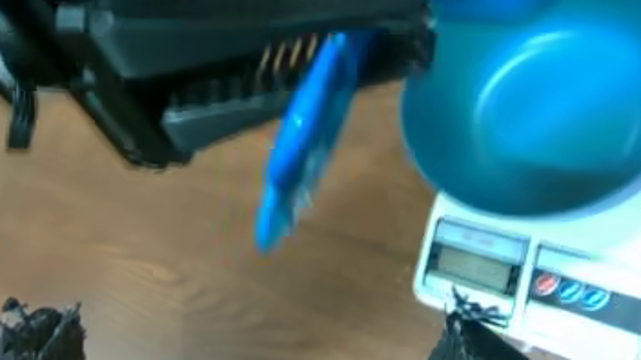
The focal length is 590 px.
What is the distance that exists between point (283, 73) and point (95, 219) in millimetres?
635

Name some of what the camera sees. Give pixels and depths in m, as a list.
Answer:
- bowl (543, 99): 0.415 m
- scale (561, 300): 0.393 m

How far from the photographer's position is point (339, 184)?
537 mm

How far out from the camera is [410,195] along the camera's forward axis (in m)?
0.49

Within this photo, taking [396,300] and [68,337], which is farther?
[396,300]

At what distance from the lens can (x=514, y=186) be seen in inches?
15.90

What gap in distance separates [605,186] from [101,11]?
13.07 inches

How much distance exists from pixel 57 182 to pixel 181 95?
0.72 meters

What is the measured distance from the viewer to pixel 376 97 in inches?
21.41

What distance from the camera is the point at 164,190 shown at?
67.2 centimetres

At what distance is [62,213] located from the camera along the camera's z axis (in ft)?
2.55

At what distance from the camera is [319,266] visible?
20.60 inches

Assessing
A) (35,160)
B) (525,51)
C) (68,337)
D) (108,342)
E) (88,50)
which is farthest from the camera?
(35,160)

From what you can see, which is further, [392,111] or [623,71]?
[392,111]

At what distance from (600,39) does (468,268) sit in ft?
0.58

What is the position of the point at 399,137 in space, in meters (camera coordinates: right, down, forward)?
(0.067, -0.038, 0.517)

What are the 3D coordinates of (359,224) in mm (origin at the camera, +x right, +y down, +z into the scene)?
(32, 37, 514)

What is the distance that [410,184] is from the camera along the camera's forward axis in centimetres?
49.8
